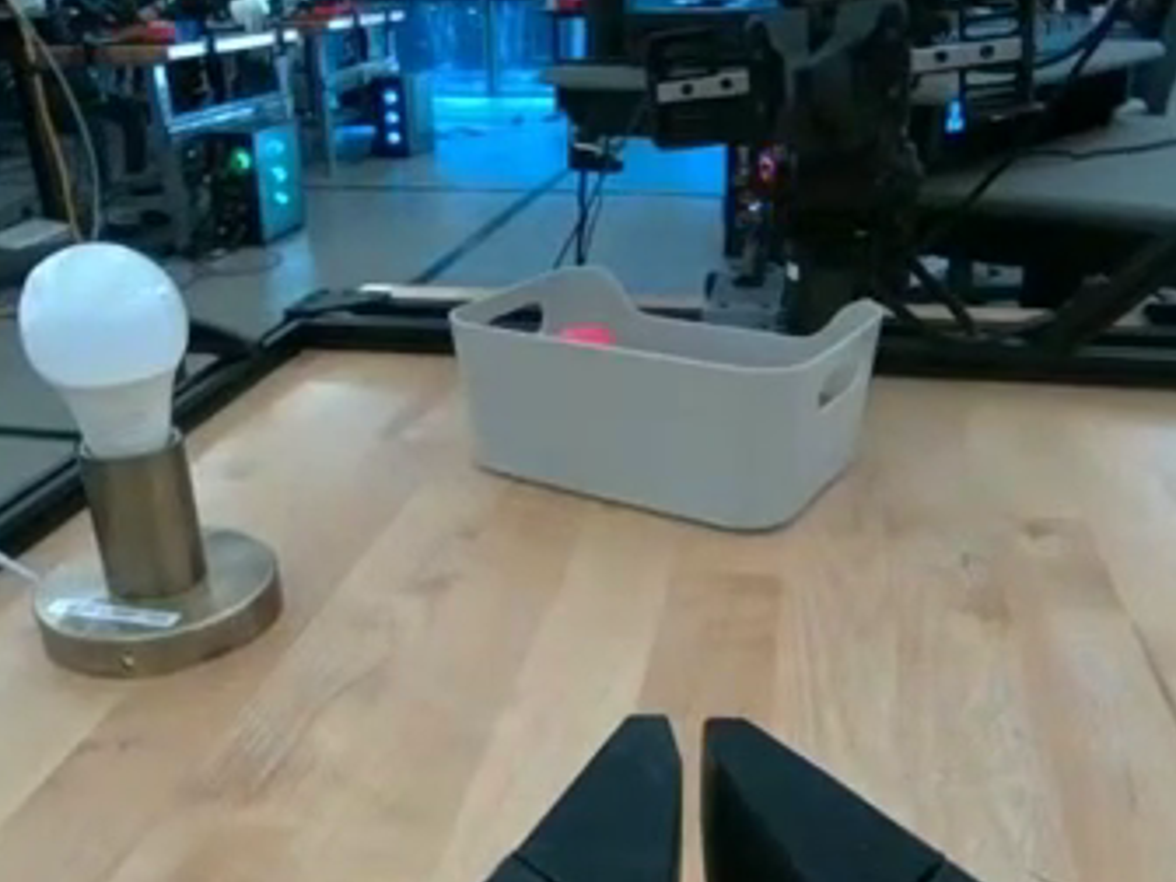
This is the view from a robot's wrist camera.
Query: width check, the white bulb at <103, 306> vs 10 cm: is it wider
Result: no
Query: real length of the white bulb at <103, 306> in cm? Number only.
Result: 7.7
